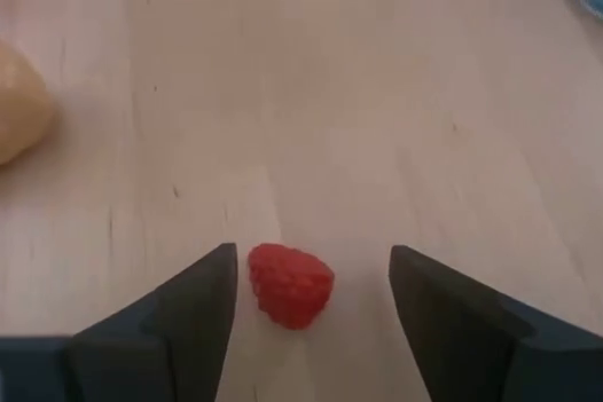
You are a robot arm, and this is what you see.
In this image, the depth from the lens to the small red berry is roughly 11 cm.
